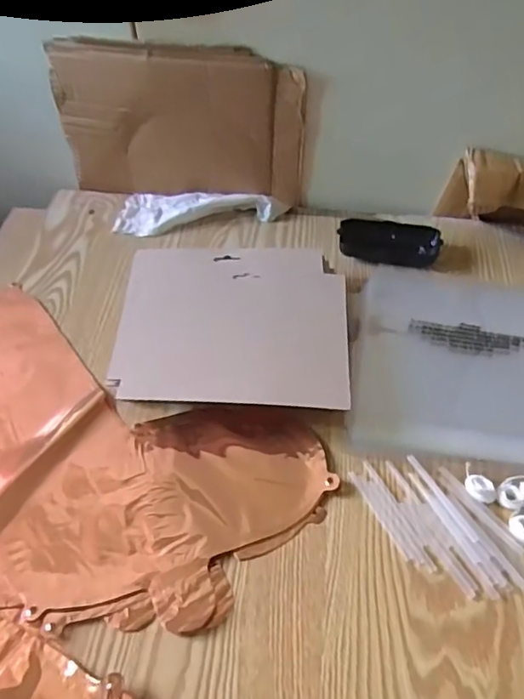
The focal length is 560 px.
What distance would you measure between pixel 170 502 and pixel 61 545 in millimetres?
85

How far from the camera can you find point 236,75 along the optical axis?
1.948 feet

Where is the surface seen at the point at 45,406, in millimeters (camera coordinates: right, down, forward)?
(-196, 52, 506)

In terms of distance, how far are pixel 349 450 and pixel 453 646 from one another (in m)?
0.159

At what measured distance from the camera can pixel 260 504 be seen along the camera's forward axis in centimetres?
43.8

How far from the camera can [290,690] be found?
14.10 inches

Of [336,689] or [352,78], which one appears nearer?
[336,689]

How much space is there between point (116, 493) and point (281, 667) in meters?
0.178

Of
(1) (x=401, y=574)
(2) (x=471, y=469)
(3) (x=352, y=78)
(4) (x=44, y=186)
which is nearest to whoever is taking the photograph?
(1) (x=401, y=574)

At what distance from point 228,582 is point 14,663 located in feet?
0.485

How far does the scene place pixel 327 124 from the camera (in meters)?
0.745

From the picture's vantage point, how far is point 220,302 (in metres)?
0.548

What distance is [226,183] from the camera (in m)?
0.703

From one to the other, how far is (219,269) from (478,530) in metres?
0.336

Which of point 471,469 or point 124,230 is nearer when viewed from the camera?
point 471,469

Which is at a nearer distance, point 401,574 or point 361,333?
point 401,574

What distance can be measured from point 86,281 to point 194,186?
194mm

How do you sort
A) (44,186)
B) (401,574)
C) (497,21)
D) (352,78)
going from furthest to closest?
(44,186) → (352,78) → (497,21) → (401,574)

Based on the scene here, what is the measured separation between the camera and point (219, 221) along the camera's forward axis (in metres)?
0.691

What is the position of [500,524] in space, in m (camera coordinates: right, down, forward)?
(0.181, 0.132, 0.423)

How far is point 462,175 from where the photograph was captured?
64.2 centimetres

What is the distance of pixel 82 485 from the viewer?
0.449 metres

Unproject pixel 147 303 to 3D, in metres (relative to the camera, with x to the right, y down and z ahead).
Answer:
(-0.110, -0.044, 0.536)
